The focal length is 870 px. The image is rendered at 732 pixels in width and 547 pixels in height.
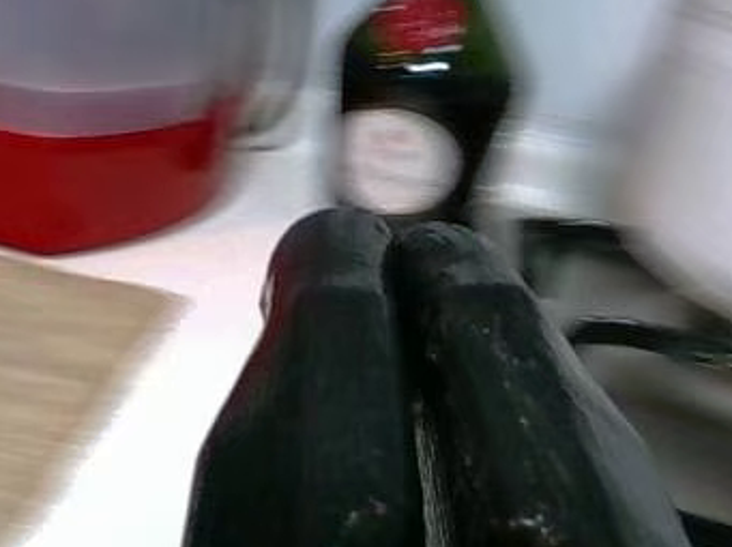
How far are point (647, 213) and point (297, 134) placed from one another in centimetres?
23.5

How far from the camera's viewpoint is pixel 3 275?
0.333 metres

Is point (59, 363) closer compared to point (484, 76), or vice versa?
point (59, 363)

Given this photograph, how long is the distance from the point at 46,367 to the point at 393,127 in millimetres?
203

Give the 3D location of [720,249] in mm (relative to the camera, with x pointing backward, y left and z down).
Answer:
(-306, -122, -9)

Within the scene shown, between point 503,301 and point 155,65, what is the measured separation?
0.303m

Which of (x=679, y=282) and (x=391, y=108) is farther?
(x=391, y=108)

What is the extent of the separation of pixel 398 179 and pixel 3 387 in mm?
217

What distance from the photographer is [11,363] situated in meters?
0.279

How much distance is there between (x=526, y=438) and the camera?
0.206ft

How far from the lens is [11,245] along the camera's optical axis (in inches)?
14.01

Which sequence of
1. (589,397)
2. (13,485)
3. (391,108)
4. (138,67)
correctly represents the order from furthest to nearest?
(391,108) → (138,67) → (13,485) → (589,397)

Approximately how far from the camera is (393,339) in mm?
71

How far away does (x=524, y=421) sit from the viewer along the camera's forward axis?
6.4 cm

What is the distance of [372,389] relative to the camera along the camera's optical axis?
0.065m

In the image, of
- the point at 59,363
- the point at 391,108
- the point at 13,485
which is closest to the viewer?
the point at 13,485

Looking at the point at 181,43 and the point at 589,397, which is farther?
the point at 181,43

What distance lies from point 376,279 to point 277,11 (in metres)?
0.393

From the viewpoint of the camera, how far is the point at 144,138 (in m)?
0.357

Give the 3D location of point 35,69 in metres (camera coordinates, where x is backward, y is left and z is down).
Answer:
(-0.326, 0.129, -0.079)

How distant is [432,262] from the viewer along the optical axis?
0.083m

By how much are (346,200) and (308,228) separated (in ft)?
1.148

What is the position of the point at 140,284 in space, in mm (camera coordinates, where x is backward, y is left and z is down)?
(-351, 92, 4)
